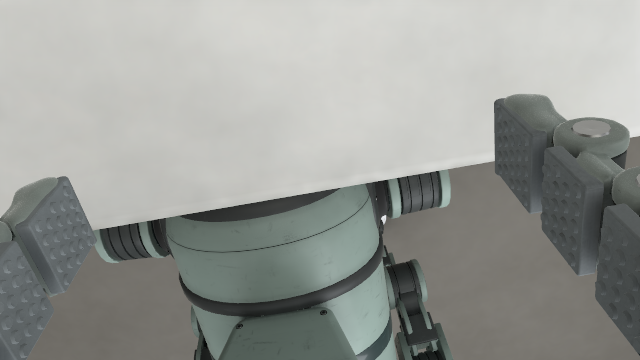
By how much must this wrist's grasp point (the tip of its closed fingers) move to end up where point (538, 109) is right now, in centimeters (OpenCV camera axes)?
(6.3, -1.5, -2.0)

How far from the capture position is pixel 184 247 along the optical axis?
0.60 meters

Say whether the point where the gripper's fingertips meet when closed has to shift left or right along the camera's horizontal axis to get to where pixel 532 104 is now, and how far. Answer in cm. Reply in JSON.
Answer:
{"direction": "right", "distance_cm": 6.2}

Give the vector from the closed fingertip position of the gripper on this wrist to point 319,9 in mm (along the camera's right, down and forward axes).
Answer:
(9, -98, 163)

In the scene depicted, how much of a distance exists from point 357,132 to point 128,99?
14.7 cm

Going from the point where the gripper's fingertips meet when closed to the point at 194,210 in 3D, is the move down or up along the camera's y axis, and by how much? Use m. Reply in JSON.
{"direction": "down", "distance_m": 0.024}

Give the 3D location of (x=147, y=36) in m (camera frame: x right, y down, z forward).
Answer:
(-0.102, -0.085, 0.315)

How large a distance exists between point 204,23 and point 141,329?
4.240 ft

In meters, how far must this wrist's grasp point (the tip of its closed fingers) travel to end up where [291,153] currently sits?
0.21

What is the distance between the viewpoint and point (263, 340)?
58.2 centimetres

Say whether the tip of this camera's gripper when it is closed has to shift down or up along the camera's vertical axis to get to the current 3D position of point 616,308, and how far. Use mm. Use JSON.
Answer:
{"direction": "down", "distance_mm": 25}

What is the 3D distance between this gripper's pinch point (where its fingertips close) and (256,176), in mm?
218

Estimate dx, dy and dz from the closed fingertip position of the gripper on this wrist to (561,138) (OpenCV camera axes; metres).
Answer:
(0.062, -0.007, -0.033)

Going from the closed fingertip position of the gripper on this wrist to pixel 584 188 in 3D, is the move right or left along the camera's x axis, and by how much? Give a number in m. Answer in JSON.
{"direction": "right", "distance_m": 0.059}

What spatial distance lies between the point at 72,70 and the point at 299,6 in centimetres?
14.3

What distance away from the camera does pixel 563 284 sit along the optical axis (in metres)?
1.43

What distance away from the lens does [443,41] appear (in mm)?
325

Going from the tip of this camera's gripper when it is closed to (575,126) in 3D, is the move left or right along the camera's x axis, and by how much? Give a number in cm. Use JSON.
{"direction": "right", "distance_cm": 6.6}

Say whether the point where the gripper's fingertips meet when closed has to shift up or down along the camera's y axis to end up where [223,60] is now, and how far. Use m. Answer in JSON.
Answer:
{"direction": "up", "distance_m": 0.070}

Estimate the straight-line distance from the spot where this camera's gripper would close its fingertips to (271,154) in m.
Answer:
0.21
